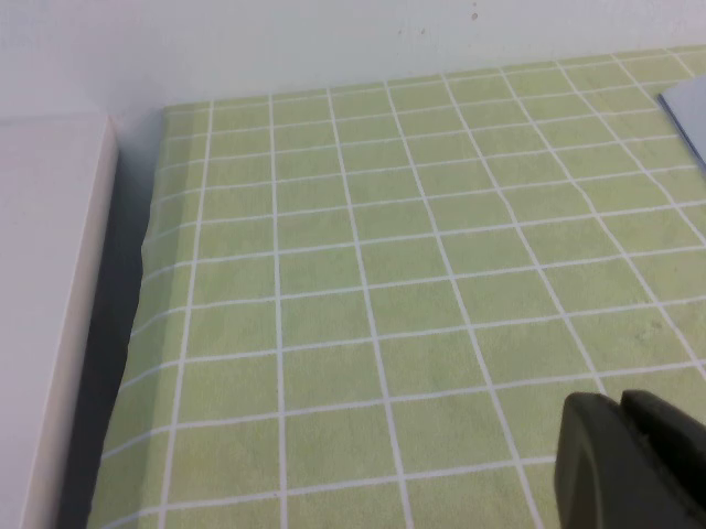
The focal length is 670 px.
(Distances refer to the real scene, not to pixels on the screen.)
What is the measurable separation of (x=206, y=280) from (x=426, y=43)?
1.095 ft

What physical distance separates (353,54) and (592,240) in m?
0.30

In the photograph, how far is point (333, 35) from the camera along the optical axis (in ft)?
1.95

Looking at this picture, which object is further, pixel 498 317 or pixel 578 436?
pixel 498 317

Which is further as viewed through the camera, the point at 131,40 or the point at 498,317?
the point at 131,40

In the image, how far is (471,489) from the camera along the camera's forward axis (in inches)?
11.42

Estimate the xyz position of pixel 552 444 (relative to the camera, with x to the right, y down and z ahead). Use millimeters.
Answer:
(92, 75, 306)

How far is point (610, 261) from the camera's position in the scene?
404mm

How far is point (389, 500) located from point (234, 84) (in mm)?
442

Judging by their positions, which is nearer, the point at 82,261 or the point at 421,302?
the point at 421,302

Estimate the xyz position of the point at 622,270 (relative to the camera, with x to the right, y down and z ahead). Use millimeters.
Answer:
(161, -5, 397)

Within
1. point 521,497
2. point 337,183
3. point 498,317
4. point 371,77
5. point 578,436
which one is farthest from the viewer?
point 371,77

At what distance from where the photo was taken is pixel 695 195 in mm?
453

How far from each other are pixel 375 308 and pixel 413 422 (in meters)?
0.09

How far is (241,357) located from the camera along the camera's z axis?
0.36 m

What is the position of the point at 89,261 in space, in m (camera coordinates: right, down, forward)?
(-0.178, -0.012, 0.462)

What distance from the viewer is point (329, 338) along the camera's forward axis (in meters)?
0.37

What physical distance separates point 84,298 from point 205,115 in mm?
231

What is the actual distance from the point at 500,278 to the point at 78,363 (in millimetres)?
253

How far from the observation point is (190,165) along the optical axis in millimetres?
528

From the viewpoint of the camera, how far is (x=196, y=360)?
1.180 ft

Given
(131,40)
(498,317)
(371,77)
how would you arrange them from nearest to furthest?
(498,317) < (131,40) < (371,77)

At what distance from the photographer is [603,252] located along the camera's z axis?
411mm
